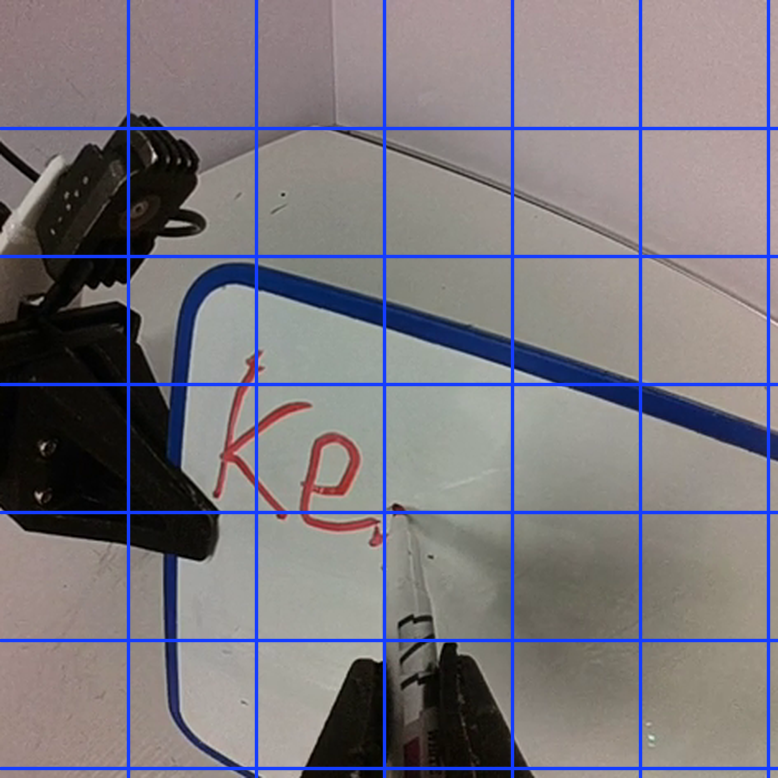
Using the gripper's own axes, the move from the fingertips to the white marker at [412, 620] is 0 cm to the left, 0 cm up and 1 cm forward.
